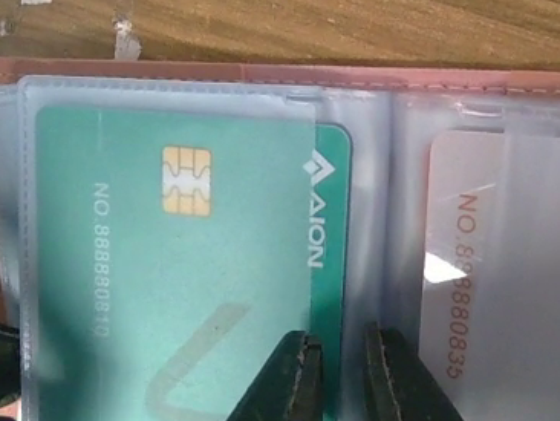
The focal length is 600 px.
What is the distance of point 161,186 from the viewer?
9.9cm

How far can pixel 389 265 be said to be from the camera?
0.09 m

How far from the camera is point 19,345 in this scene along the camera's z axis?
0.12 m

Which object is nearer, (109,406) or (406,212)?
(406,212)

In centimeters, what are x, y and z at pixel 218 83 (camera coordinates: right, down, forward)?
(-1.0, -2.0, 9.5)

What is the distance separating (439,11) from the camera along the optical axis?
0.282 ft

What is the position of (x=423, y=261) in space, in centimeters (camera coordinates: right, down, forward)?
(2.1, 0.7, 8.6)

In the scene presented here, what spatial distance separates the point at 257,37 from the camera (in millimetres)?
100

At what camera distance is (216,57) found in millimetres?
104

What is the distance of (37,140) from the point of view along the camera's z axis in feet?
0.35

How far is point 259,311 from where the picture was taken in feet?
0.32

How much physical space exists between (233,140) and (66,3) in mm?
50

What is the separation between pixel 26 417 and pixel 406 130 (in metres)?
0.09

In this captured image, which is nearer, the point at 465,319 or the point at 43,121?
the point at 465,319

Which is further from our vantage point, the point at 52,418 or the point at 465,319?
the point at 52,418

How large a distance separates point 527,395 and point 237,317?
0.04 m

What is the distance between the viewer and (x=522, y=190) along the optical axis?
0.248 ft

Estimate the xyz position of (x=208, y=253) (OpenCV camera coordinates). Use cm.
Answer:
(-1.1, 0.7, 9.8)

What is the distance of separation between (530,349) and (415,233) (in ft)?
0.07

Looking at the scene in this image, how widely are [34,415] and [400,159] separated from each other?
8.2cm
